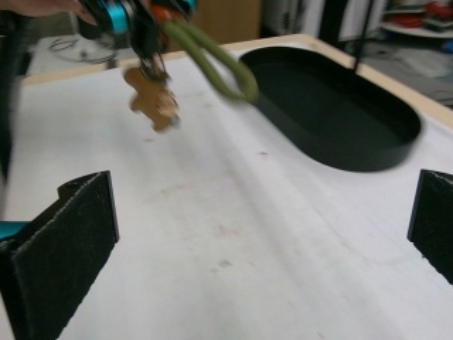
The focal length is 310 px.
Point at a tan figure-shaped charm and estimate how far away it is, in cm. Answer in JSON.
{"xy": [153, 102], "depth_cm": 23.5}
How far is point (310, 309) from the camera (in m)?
0.215
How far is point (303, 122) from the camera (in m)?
0.396
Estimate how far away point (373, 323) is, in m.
0.207
